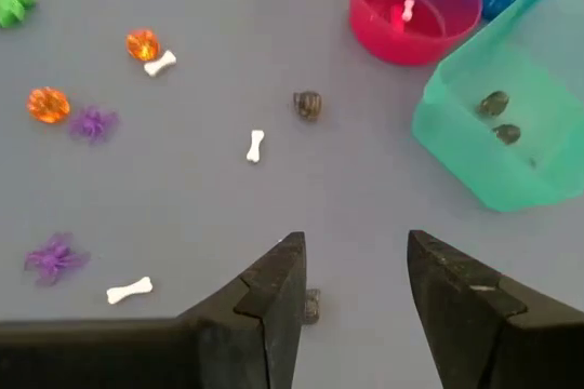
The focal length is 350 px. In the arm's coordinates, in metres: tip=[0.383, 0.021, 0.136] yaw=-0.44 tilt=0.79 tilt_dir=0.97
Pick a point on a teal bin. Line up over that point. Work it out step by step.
Teal bin: pixel (555, 54)
Spot straight below the gripper: (305, 303)
Offset right in the image ≈ 0.234 m
Offset up in the image ≈ 0.231 m
Image right, in the arm's axes = (cos(yaw), sin(yaw)) = (cos(-0.44), sin(-0.44)) = (0.905, -0.426)
Image up, in the arm's axes = (-sin(yaw), cos(yaw)) = (0.426, 0.905)
Move = offset right × image right + offset up × image up = 0.234 × (0.905, -0.426) + 0.231 × (0.426, 0.905) = (0.310, 0.109) m
New position = tip + move = (0.383, 0.021) + (0.310, 0.109) = (0.693, 0.130) m
Distance to move = √(0.310² + 0.109²) = 0.329 m
Already lined up (within 0.02 m)? 0.329 ≥ 0.02, so no
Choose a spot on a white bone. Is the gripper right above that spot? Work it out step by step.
White bone: pixel (142, 286)
Spot straight below the gripper: (305, 303)
Offset right in the image ≈ -0.103 m
Offset up in the image ≈ 0.007 m
Image right, in the arm's axes = (cos(yaw), sin(yaw)) = (cos(-0.44), sin(-0.44)) = (0.905, -0.426)
Image up, in the arm's axes = (-sin(yaw), cos(yaw)) = (0.426, 0.905)
Move = offset right × image right + offset up × image up = -0.103 × (0.905, -0.426) + 0.007 × (0.426, 0.905) = (-0.090, 0.050) m
New position = tip + move = (0.383, 0.021) + (-0.090, 0.050) = (0.293, 0.071) m
Distance to move = √((-0.090)² + 0.050²) = 0.103 m
Lined up (within 0.02 m)? 0.103 ≥ 0.02, so no
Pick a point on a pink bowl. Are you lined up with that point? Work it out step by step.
Pink bowl: pixel (413, 42)
Spot straight below the gripper: (305, 303)
Offset right in the image ≈ 0.079 m
Offset up in the image ≈ 0.200 m
Image right, in the arm's axes = (cos(yaw), sin(yaw)) = (cos(-0.44), sin(-0.44)) = (0.905, -0.426)
Image up, in the arm's axes = (-sin(yaw), cos(yaw)) = (0.426, 0.905)
Move = offset right × image right + offset up × image up = 0.079 × (0.905, -0.426) + 0.200 × (0.426, 0.905) = (0.157, 0.147) m
New position = tip + move = (0.383, 0.021) + (0.157, 0.147) = (0.540, 0.168) m
Distance to move = √(0.157² + 0.147²) = 0.215 m
Lined up (within 0.02 m)? 0.215 ≥ 0.02, so no
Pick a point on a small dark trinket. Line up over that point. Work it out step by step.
Small dark trinket: pixel (307, 98)
Spot straight below the gripper: (305, 303)
Offset right in the image ≈ -0.004 m
Offset up in the image ≈ 0.151 m
Image right, in the arm's axes = (cos(yaw), sin(yaw)) = (cos(-0.44), sin(-0.44)) = (0.905, -0.426)
Image up, in the arm's axes = (-sin(yaw), cos(yaw)) = (0.426, 0.905)
Move = offset right × image right + offset up × image up = -0.004 × (0.905, -0.426) + 0.151 × (0.426, 0.905) = (0.061, 0.138) m
New position = tip + move = (0.383, 0.021) + (0.061, 0.138) = (0.444, 0.159) m
Distance to move = √(0.061² + 0.138²) = 0.151 m
Already lined up (within 0.02 m)? 0.151 ≥ 0.02, so no
